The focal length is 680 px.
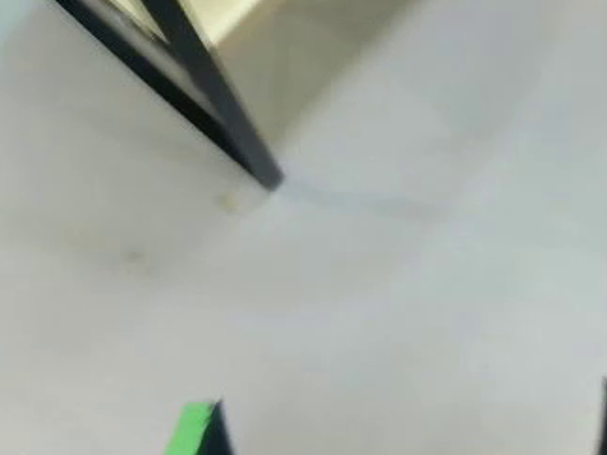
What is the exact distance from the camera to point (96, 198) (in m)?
0.375

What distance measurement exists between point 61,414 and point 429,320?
20.9cm

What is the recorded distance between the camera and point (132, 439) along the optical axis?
35.1 centimetres

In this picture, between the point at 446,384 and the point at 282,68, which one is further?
the point at 282,68

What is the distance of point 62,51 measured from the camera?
0.394 metres

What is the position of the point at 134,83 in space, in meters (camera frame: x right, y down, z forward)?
(-0.099, -0.083, 0.384)

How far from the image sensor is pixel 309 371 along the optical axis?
13.63 inches

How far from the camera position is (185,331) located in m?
0.357

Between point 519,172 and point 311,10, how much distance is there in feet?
0.490

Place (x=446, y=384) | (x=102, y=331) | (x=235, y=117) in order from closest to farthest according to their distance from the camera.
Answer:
(x=235, y=117) < (x=446, y=384) < (x=102, y=331)

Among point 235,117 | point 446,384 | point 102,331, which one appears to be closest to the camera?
point 235,117

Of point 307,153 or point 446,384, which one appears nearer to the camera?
point 446,384

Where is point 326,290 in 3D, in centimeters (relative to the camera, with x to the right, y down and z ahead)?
(1.1, 3.3, 35.2)

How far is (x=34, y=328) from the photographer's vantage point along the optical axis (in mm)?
367

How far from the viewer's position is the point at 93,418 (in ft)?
1.164

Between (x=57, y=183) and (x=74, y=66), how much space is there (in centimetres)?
7.2

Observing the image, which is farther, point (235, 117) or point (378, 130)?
point (378, 130)

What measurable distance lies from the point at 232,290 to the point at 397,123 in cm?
12.5

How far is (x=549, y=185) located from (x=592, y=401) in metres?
0.118

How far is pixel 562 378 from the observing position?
1.083 ft

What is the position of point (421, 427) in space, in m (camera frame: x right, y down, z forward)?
(0.059, 0.102, 0.335)

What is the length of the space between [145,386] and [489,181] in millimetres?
213

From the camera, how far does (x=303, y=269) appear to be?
355mm
